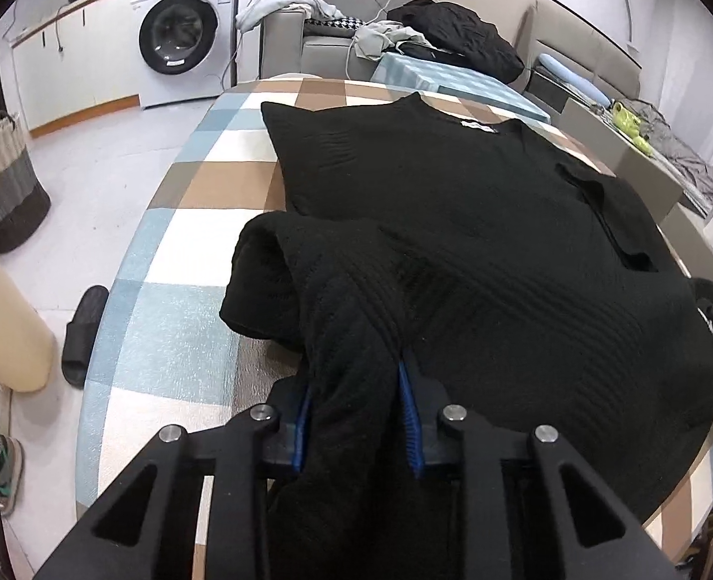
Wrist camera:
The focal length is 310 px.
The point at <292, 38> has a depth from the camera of 1.254 m.
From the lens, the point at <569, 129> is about 0.796 m away.
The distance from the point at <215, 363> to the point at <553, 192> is 0.375 m.
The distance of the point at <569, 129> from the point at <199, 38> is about 2.089 m.
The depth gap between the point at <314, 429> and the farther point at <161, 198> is 0.128 m.
